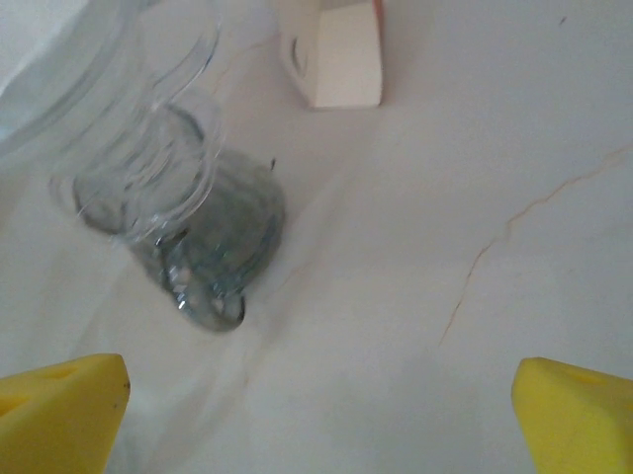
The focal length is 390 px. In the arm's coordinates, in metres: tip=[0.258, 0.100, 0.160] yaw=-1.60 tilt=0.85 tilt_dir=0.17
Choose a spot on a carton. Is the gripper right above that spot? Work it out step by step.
Carton: at (331, 49)
Spot straight below the gripper: (374, 381)
Gap right in the picture ≈ -0.021 m
Gap up in the picture ≈ 0.256 m
Picture right, in the arm's axes = (cos(yaw), sin(yaw)) = (cos(-1.60), sin(-1.60)) = (-0.029, -1.000)
Picture up, in the arm's axes = (-sin(yaw), cos(yaw)) = (1.000, -0.029)
Move = gap right × picture right + gap up × picture up = -0.021 × (-0.029, -1.000) + 0.256 × (1.000, -0.029) = (0.257, 0.014) m
Goal = tip + move = (0.258, 0.100) + (0.257, 0.014) = (0.515, 0.114) m
Length of the move = √(0.257² + 0.014²) = 0.257 m
Lined up (within 0.02 m)? 0.257 ≥ 0.02, so no
